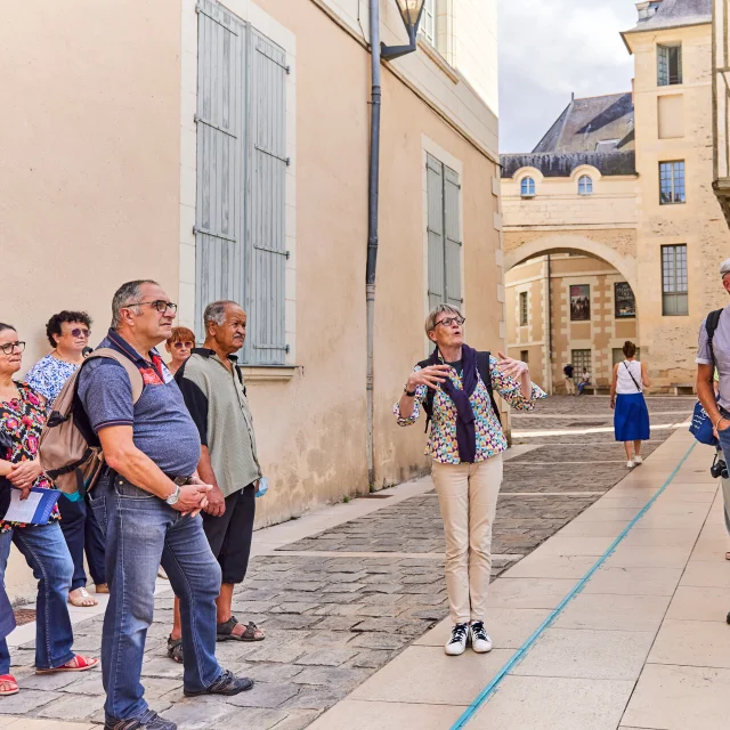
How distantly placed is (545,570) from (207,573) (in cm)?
295

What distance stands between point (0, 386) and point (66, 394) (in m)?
0.93

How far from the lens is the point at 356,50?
10484 mm

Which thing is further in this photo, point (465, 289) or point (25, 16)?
point (465, 289)

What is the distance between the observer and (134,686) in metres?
3.32

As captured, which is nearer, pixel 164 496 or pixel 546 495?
pixel 164 496

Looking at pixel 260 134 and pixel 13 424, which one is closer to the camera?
pixel 13 424

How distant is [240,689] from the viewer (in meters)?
3.90

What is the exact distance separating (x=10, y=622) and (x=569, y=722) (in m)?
2.20

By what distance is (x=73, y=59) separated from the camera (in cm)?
613

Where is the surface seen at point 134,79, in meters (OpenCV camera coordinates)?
(-1.56, -1.93, 6.72)

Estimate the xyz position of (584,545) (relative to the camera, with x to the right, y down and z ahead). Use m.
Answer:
(1.52, 1.25, 6.88)

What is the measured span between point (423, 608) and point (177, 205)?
11.5ft

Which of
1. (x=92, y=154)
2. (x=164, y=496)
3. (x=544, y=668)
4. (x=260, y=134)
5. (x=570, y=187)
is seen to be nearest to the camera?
(x=164, y=496)

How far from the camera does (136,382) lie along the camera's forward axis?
3.37 m

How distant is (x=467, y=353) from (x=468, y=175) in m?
10.1

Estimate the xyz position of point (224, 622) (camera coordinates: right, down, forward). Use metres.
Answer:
(-0.66, 1.21, 4.70)

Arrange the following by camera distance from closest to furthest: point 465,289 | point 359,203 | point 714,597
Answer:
point 714,597 → point 359,203 → point 465,289

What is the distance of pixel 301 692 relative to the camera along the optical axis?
389 cm

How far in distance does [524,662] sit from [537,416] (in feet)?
70.6

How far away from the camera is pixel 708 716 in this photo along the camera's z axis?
3414 mm

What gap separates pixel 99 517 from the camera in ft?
11.3

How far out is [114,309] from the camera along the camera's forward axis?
3525 millimetres
